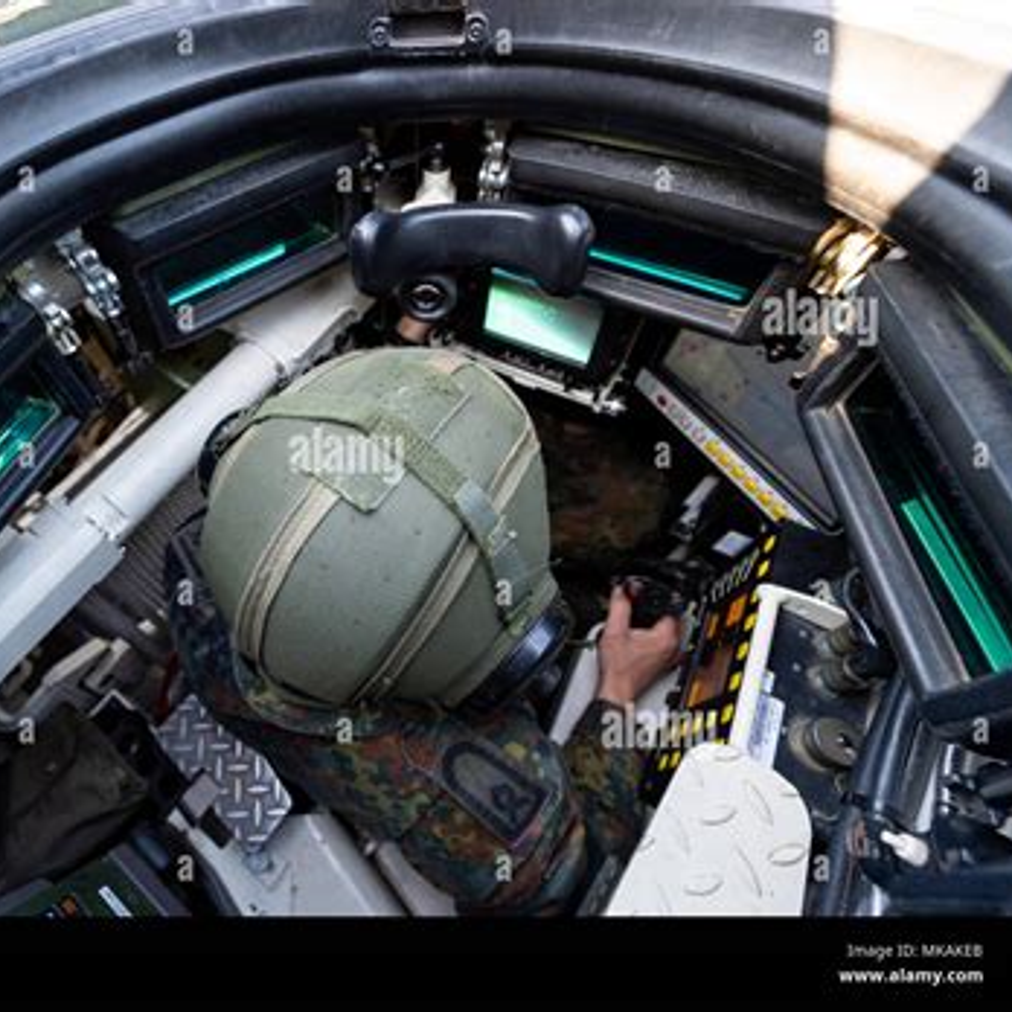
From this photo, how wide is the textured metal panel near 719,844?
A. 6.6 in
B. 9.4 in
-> A
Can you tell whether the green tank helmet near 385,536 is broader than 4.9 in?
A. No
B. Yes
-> B
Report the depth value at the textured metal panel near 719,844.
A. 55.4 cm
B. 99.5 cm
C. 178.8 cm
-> B
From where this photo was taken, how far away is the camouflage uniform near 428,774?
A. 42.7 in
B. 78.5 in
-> A
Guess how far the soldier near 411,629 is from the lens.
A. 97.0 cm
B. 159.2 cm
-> A
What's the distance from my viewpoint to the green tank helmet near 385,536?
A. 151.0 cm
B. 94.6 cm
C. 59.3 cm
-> B
